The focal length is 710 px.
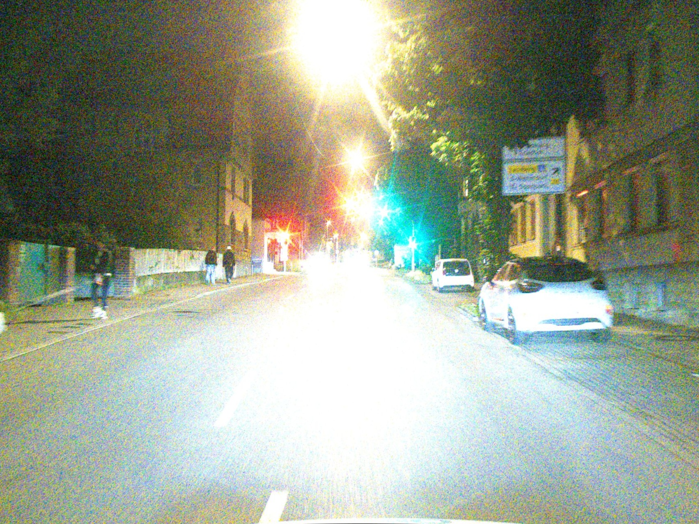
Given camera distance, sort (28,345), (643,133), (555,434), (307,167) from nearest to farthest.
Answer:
(555,434)
(28,345)
(643,133)
(307,167)

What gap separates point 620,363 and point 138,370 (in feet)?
22.4

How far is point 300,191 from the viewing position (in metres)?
64.9

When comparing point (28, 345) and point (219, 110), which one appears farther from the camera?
point (219, 110)

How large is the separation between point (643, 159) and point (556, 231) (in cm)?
1034

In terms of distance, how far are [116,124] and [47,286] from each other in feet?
82.3

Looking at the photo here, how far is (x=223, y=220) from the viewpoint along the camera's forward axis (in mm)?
41021

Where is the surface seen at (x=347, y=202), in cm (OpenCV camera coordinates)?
(-11, -477, 5952)

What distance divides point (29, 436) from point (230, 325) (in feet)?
31.3

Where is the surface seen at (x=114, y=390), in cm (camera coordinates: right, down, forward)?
(-272, 141, 819)

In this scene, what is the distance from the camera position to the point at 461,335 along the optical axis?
1435cm

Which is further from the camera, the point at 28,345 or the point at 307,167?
the point at 307,167

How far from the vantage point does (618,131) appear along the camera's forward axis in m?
18.8

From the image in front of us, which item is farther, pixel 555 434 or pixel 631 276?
pixel 631 276

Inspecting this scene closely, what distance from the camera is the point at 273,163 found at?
64.9 metres

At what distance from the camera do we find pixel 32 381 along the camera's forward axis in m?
8.74

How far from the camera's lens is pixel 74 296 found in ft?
65.2

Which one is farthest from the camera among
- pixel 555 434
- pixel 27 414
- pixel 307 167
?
pixel 307 167

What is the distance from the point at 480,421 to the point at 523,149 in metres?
11.6

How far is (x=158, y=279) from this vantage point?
27.4 metres

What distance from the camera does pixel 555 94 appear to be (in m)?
16.2

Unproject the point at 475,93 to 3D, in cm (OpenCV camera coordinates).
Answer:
(304, -389, 1700)

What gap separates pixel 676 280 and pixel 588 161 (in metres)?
7.04
